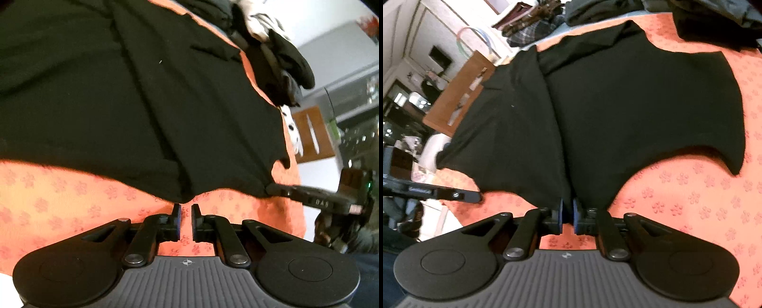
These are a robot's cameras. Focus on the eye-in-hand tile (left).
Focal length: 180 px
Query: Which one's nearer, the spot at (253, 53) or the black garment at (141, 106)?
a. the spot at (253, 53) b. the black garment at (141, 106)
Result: b
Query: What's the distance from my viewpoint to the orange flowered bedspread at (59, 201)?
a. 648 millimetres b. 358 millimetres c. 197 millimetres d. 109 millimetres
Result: d
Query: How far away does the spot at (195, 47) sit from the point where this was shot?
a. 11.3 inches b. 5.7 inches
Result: a
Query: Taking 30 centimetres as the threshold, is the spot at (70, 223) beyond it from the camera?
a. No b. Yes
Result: a
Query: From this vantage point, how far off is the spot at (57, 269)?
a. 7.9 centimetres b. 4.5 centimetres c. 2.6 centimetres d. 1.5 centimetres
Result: b
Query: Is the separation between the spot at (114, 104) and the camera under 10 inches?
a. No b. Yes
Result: b
